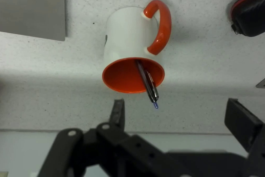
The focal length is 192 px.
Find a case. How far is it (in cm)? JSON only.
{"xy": [264, 13], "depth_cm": 25.4}
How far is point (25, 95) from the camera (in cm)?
42.9
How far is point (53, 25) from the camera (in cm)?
28.3
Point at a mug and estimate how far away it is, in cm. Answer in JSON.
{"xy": [126, 35], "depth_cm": 24.1}
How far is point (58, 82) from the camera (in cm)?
43.3
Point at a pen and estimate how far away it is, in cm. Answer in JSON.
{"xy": [147, 84], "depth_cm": 26.9}
